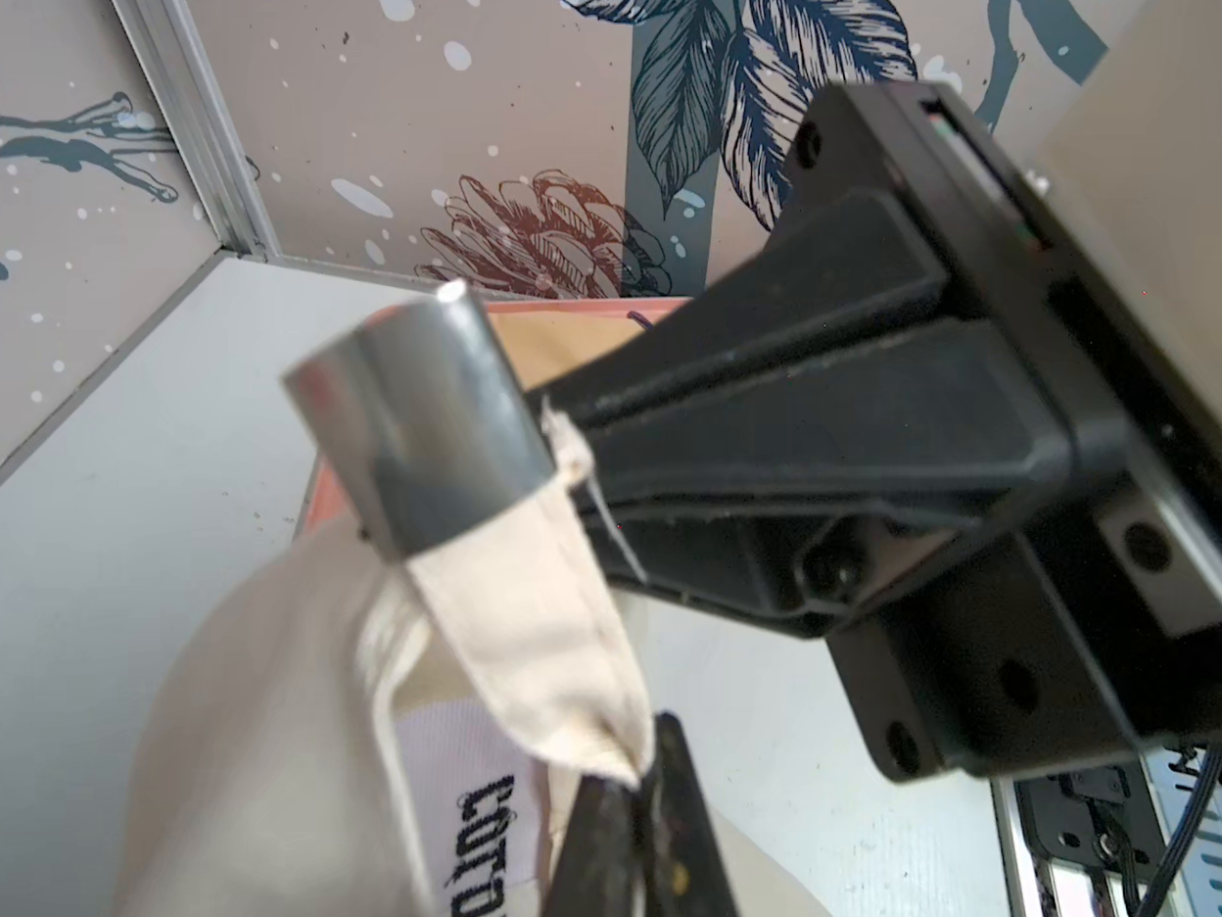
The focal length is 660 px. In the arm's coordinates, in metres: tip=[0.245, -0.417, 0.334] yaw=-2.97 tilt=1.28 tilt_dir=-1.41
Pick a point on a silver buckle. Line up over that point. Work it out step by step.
Silver buckle: at (417, 427)
Where the gripper would land: (626, 746)
Offset right in the picture ≈ -0.023 m
Offset up in the picture ≈ 0.012 m
Picture right, in the arm's axes = (cos(yaw), sin(yaw)) = (cos(-2.97), sin(-2.97)) = (-0.985, -0.171)
Picture up, in the arm's axes = (-sin(yaw), cos(yaw)) = (0.171, -0.985)
Move = offset right × picture right + offset up × picture up = -0.023 × (-0.985, -0.171) + 0.012 × (0.171, -0.985) = (0.025, -0.008) m
Goal = tip + move = (0.245, -0.417) + (0.025, -0.008) = (0.270, -0.425) m
Distance to move = √(0.025² + (-0.008)²) = 0.026 m
Lined up to begin with (within 0.02 m)? 0.026 ≥ 0.02, so no
